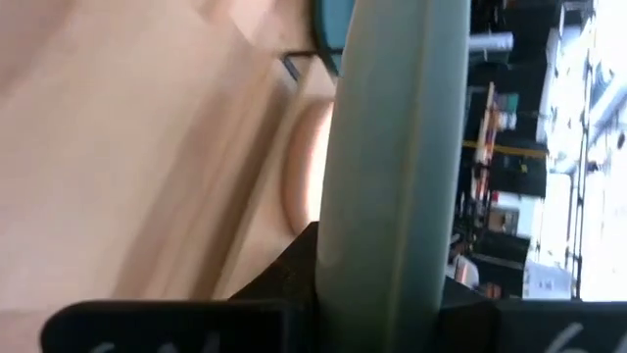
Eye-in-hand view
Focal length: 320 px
Query: How far is the surface at (512,191) from the surface at (72,131)? Roughly is fine.
Result: approximately 2979 millimeters
Query: How far is the surface at (34,188) from the surface at (523,36)? Roughly is fine.
Result: approximately 4506 millimeters
Query: How far is the surface at (501,219) from the surface at (374,277)? Roughly is fine.
Result: approximately 3861 millimeters
Query: Of the surface at (34,188) and the surface at (523,36), is the latter farther from the camera? (Y/N)
Result: Y
Query: Please determine whether the surface at (512,191) is closer to the camera than the surface at (22,123). (Y/N)
Result: N
Query: Distance of the surface at (374,277) from the lens? Roughly is fine.
Result: approximately 62 millimeters
